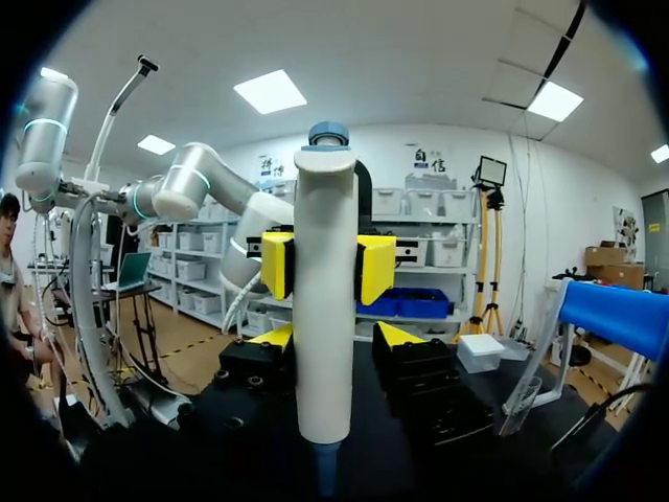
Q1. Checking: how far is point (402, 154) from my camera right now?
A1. Close to 232.6 centimeters.

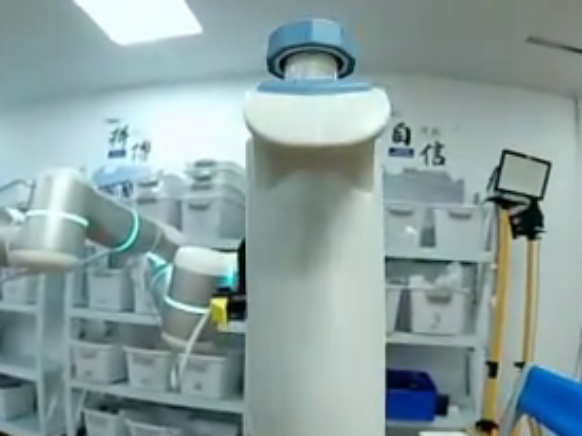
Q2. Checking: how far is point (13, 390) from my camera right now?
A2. Close to 256.2 centimeters.

